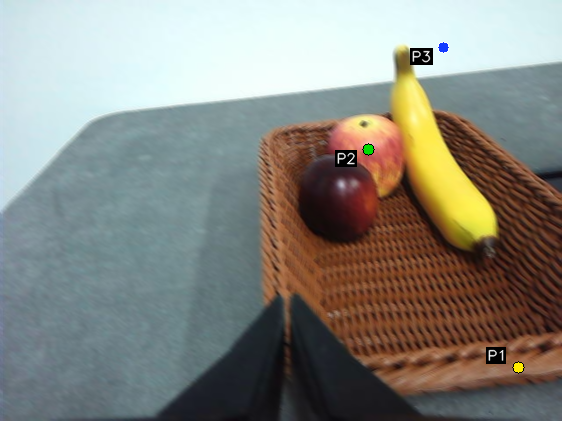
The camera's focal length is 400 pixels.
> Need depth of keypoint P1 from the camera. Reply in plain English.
The depth is 16.6 cm.
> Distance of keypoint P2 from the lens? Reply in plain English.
Around 32.9 cm.
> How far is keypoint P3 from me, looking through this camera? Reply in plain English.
Somewhere near 69.3 cm.
